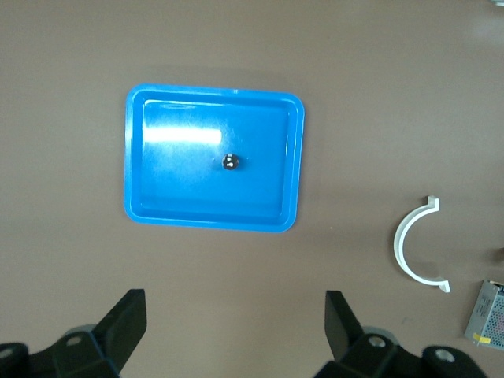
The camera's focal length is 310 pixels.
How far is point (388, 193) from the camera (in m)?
0.61
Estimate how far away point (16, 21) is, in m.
0.57
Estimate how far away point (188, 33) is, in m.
0.58
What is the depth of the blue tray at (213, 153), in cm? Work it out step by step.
Real span ≈ 33.4 cm
Edge pixels: (125, 152), (300, 163)
Apparent span = √((300 - 125)² + (163 - 152)²) = 175 px
Depth = focal length · real span / apparent span = 310 · 33.4 / 175 = 59.2 cm
